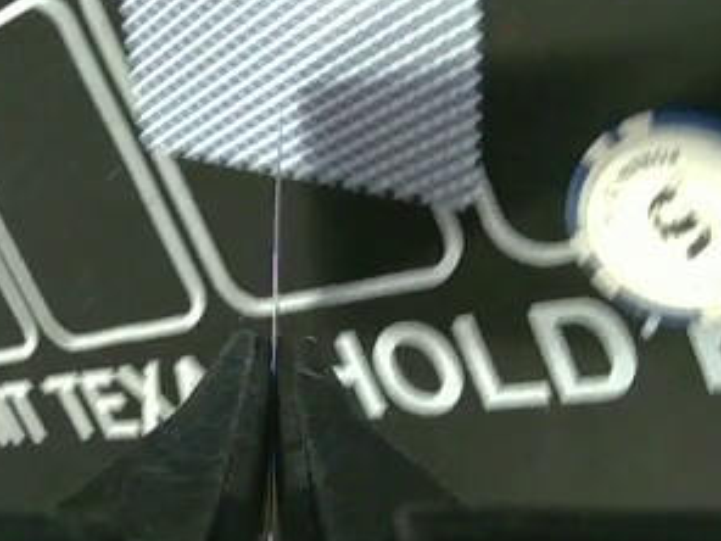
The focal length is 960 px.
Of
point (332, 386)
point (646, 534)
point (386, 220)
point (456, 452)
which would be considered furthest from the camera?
point (456, 452)

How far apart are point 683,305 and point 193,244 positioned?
4.66 inches

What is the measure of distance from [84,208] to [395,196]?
0.098 m

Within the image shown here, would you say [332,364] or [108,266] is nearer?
[332,364]

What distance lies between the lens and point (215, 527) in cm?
7.7

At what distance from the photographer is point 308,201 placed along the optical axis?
215 mm

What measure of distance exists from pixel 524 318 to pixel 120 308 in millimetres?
121

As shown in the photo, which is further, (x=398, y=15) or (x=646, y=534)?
(x=398, y=15)

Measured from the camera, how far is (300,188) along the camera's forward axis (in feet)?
0.702

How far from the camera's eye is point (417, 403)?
22.6 cm

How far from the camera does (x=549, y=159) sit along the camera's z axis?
0.181m

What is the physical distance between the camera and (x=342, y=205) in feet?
0.690

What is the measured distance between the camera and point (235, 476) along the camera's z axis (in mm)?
91

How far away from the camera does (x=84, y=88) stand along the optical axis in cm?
23.5

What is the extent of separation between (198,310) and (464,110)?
9.8 centimetres

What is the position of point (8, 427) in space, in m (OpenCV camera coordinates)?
(-0.123, 0.055, 0.329)

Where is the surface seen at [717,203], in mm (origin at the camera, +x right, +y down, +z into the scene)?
(60, -11, 165)

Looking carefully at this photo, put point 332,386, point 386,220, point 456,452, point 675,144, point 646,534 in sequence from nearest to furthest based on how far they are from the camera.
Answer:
point 646,534 < point 332,386 < point 675,144 < point 386,220 < point 456,452

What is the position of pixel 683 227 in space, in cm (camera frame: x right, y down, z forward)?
(5.6, -0.8, 17.0)

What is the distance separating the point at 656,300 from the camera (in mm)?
180

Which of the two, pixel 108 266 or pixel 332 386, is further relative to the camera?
pixel 108 266

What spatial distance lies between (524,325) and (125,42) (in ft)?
0.366
